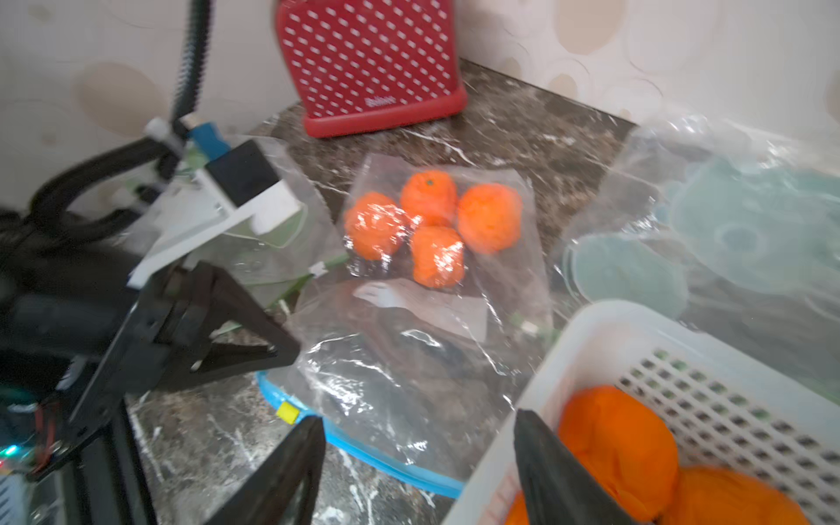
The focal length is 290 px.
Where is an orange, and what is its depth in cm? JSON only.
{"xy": [491, 203], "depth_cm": 31.2}
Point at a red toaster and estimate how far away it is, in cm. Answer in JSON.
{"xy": [369, 53], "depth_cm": 40.7}
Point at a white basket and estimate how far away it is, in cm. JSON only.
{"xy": [745, 420], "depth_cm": 18.0}
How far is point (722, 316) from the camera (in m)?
0.28
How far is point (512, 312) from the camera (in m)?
0.31
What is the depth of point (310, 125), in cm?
48.5
